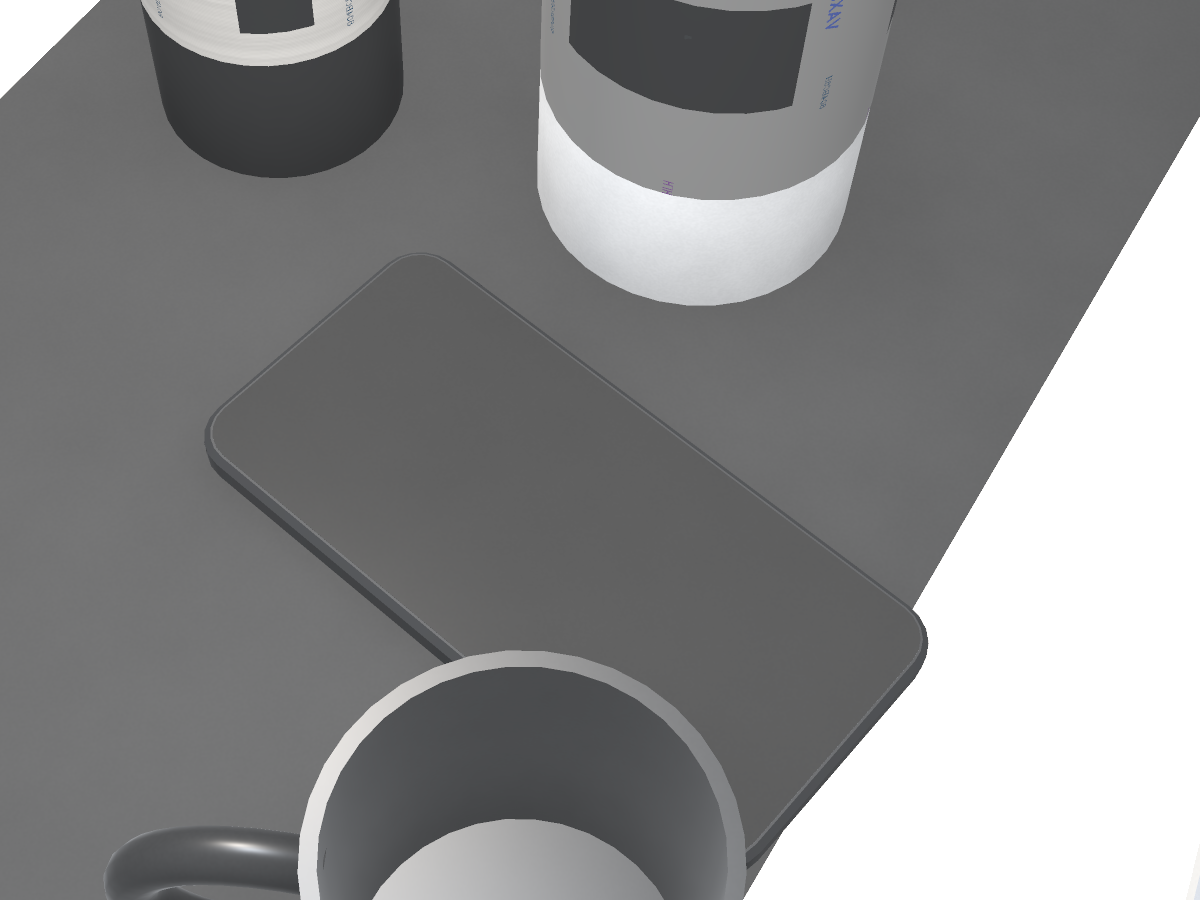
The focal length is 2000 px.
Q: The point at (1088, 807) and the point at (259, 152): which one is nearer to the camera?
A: point at (1088, 807)
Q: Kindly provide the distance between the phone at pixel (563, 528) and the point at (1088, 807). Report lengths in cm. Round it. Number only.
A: 12
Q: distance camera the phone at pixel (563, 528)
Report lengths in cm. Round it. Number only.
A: 43
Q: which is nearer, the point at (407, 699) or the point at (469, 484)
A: point at (407, 699)
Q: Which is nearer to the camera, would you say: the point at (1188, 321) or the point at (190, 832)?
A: point at (190, 832)
